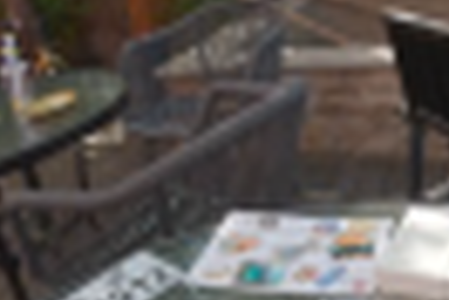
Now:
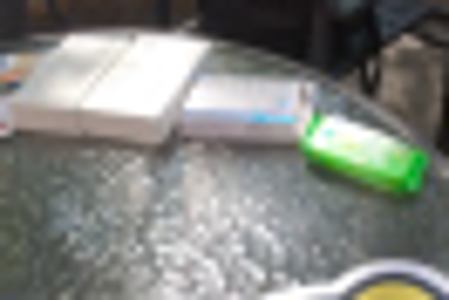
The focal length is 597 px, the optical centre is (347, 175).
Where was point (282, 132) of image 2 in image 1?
out of view
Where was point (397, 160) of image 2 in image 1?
out of view
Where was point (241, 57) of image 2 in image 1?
out of view
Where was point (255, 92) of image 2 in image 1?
out of view
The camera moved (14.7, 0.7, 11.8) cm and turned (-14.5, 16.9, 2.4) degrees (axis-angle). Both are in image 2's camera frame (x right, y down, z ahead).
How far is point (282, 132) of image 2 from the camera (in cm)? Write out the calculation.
Same point in image 1: out of view, so can't triangulate
Depth ~ 46.8 cm
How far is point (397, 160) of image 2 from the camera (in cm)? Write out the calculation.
Same point in image 1: out of view, so can't triangulate
Depth ~ 43.5 cm
